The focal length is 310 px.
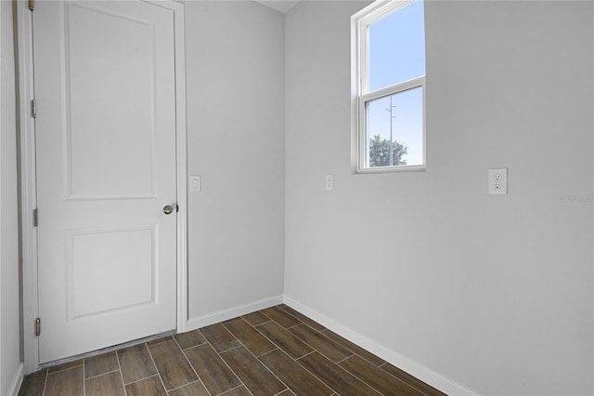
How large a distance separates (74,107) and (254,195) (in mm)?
1408

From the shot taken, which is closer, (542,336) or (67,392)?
(542,336)

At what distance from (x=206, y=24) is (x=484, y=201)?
2.32m

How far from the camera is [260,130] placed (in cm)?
277

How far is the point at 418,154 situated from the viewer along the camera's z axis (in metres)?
1.90

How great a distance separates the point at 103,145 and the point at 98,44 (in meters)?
0.65

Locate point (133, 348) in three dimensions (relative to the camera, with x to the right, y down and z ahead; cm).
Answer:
(-112, 103, 213)

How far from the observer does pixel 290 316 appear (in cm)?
266

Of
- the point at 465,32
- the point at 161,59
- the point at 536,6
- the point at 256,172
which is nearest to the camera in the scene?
the point at 536,6

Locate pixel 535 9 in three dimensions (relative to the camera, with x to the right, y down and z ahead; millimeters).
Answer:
(1023, -808, 1332)

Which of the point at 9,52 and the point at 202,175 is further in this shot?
the point at 202,175

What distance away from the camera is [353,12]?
2.20 m

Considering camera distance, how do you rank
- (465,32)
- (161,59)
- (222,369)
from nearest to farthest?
(465,32) < (222,369) < (161,59)

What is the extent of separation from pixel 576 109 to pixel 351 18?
60.6 inches

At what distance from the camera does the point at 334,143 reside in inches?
94.0

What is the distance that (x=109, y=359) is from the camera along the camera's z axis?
6.52ft

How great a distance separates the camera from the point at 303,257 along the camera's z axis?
8.98 feet

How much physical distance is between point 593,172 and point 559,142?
17 cm

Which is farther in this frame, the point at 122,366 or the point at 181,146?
the point at 181,146

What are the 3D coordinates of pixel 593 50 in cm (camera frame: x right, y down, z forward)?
(114, -56, 119)

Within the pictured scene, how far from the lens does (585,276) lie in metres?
1.23

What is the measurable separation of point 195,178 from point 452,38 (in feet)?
6.27

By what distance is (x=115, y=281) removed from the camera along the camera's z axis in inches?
82.7
